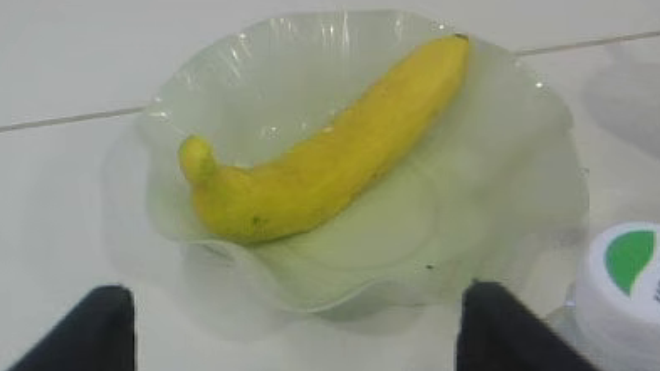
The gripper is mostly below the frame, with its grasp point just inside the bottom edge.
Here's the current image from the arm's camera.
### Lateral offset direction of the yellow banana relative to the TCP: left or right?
right

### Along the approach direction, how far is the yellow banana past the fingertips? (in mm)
290

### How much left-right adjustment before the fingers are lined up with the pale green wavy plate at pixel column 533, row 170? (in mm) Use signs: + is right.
120

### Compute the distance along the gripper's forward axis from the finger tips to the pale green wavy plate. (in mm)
277

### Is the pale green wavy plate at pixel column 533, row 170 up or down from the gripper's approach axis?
down

